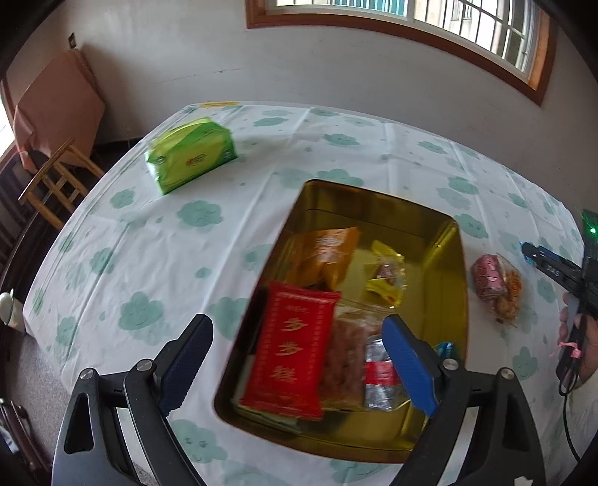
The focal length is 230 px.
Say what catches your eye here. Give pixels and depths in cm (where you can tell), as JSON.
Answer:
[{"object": "wooden chair", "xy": [62, 197]}, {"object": "pink-and-orange snack bag", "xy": [495, 286]}, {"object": "orange packet", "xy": [329, 254], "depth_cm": 19.9}, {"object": "red packet", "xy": [295, 347], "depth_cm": 16.1}, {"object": "yellow-wrapped sweet", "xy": [387, 276], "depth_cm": 20.0}, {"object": "green tissue pack", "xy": [190, 153], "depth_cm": 28.8}]

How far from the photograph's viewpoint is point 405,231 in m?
0.26

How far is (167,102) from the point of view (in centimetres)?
114.5

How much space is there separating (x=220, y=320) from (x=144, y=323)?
0.09 m

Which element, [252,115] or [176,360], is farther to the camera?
[252,115]

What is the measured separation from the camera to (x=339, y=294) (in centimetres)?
19.1

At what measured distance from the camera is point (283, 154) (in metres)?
0.34

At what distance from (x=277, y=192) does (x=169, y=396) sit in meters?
0.27

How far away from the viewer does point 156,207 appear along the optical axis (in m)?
0.29

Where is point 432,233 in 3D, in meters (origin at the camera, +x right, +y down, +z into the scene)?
(0.159, -0.024, 0.238)

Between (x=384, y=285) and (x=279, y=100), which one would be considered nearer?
(x=384, y=285)

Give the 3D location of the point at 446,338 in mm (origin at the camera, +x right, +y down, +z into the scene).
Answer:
(140, 79, 173)

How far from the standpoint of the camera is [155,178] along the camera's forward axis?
27.9 centimetres

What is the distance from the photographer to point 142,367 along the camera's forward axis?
0.06m

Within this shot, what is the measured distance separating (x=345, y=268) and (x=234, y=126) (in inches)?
15.19

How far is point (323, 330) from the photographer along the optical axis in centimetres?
16.9

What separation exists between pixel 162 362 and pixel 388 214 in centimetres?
24.7

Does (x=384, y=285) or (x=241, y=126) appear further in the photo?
(x=241, y=126)
